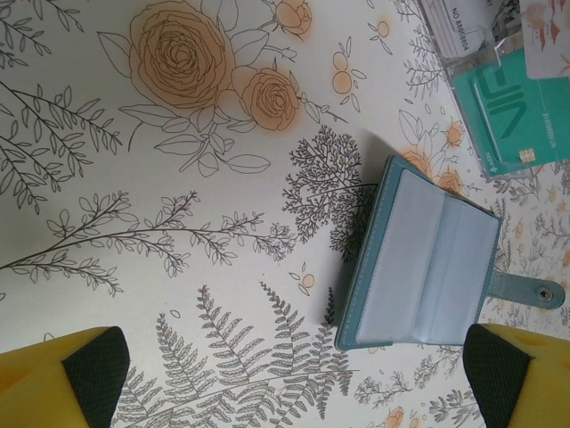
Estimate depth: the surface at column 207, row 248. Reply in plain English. The surface at column 207, row 248 appears at a camera distance of 5.8 inches.
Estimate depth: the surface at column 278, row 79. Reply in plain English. The surface at column 278, row 79 appears at a camera distance of 6.1 inches.
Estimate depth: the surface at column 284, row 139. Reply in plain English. The surface at column 284, row 139 appears at a camera distance of 6.3 inches.
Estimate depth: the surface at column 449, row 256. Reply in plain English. The surface at column 449, row 256 appears at a camera distance of 8.9 inches.
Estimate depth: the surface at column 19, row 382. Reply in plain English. The surface at column 19, row 382 appears at a camera distance of 2.5 inches.
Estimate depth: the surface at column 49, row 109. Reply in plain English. The surface at column 49, row 109 appears at a camera distance of 4.4 inches.
